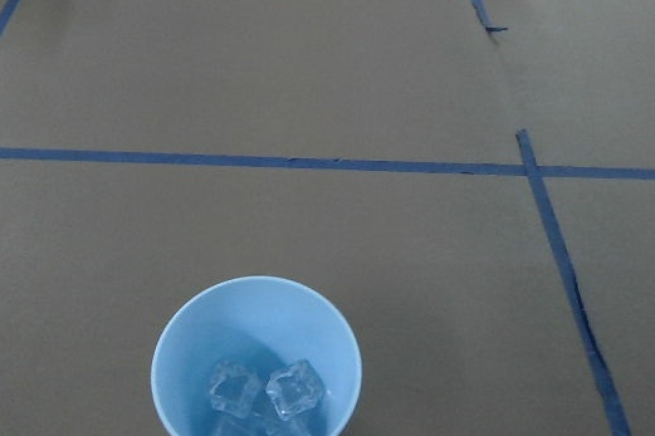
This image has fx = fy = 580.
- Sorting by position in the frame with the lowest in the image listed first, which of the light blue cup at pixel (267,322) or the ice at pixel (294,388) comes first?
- the ice
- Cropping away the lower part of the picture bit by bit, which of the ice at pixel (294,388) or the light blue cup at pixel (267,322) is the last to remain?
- the light blue cup
